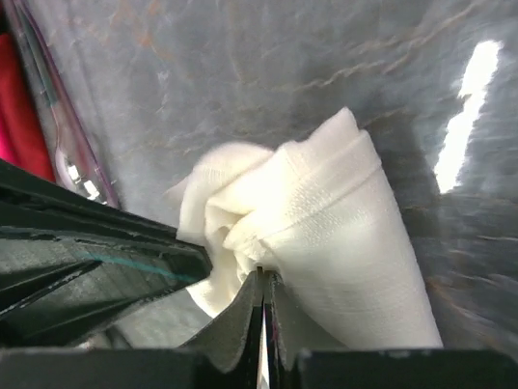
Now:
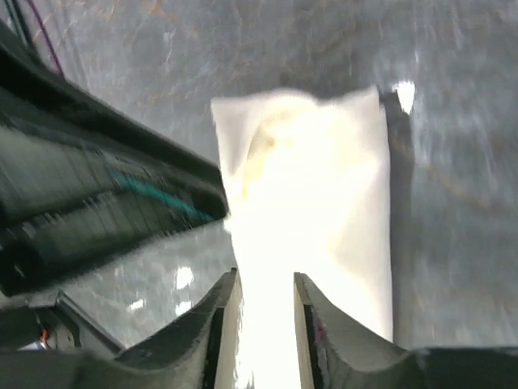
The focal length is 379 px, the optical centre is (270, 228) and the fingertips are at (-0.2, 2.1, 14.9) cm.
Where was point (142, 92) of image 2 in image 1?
[142, 134]
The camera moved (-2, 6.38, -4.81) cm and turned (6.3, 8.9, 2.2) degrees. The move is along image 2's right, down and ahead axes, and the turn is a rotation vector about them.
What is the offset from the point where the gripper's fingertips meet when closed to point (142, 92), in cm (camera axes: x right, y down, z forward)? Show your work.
Same point in image 1: (142, 134)
Lens distortion: small
Without the rotation = (142, 134) rotated by (-6.3, -8.9, -2.2) degrees = (73, 179)
Shift in y = 179 - 92 = 87 px
Pixels from centre = 179 - 228 = -49 px
Depth = (focal length * move down - pixels from centre * move ahead) / shift = (379 * 6.38 - (-49) * (-4.81)) / 87 = (2418.02 - 235.69) / 87 = 2182.33 / 87 = 25.1 cm
Right of the camera ≈ -8.6 cm
Down from the camera ≈ -9.1 cm
Offset = (right, down, depth) - fingertips = (-8.6, -9.1, 25.1) - (-0.2, 2.1, 14.9) = (-8.4, -11.2, 10.2) cm
Between the fingers? no
